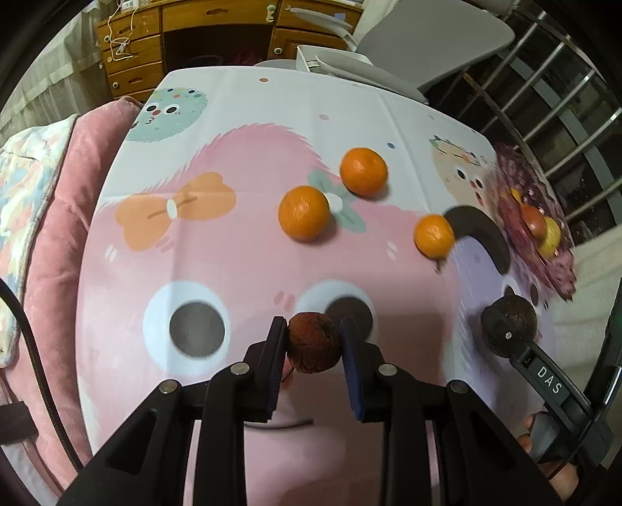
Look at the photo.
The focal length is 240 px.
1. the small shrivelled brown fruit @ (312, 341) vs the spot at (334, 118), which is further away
the spot at (334, 118)
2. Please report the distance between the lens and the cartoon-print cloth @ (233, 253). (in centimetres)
17.3 cm
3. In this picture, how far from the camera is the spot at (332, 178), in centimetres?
21.8 cm
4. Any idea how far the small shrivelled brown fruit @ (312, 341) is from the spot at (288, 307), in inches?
2.8 in
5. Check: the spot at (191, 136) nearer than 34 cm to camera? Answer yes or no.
yes
